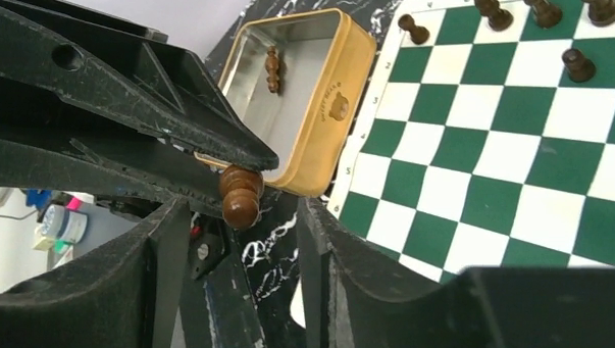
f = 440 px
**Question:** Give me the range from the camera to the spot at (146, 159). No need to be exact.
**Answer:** 16 cm

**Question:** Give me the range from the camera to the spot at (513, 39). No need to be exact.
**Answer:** 35 cm

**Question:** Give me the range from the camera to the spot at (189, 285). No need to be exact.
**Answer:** 55 cm

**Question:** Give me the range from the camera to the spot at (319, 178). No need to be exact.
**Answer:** 43 cm

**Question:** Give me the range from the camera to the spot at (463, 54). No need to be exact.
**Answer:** 38 cm

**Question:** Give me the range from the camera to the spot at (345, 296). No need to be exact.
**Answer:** 7 cm

